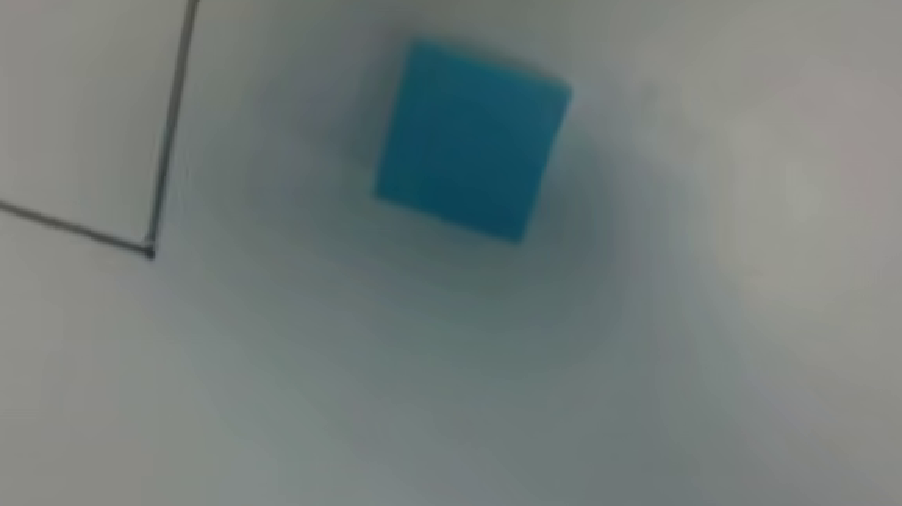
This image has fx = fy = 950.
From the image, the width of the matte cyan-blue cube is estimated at 4.4 cm.
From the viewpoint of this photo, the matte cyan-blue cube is 25.2 cm away.
